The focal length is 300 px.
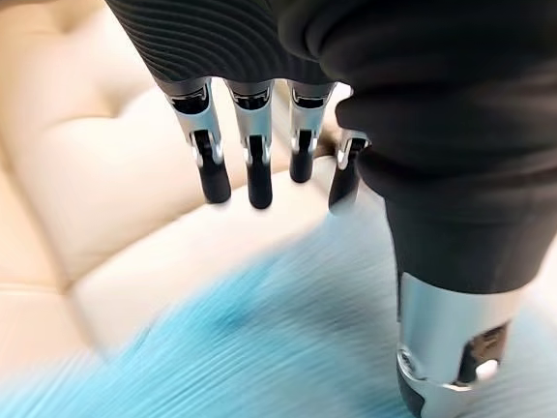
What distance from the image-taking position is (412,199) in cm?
5.7

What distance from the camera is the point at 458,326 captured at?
0.065 metres

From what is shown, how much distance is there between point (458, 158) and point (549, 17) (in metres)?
0.020

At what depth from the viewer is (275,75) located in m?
0.093

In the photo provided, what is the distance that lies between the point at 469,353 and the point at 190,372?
0.083m

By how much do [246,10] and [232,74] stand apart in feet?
0.084

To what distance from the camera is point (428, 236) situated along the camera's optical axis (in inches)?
2.31

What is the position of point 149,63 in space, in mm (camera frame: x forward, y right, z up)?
(99, -40, 45)

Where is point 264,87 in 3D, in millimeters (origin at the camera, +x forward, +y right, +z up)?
(131, -6, 50)

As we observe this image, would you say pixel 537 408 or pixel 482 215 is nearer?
pixel 482 215

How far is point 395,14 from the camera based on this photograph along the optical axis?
4.9cm

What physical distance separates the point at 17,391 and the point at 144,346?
4.4 centimetres

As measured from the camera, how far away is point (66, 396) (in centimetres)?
9.6

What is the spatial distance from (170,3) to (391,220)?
67 millimetres

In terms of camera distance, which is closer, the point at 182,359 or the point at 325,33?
the point at 325,33

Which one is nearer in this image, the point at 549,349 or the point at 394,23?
the point at 394,23

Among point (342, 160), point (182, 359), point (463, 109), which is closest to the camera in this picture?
point (463, 109)

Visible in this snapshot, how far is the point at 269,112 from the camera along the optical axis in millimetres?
155

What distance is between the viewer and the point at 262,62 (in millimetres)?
86

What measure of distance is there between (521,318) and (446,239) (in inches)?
4.71

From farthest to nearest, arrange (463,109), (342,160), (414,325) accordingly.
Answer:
(342,160), (414,325), (463,109)

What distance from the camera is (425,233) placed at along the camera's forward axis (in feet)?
0.193

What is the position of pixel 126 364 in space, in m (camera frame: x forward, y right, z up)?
(0.102, -0.053, -0.054)
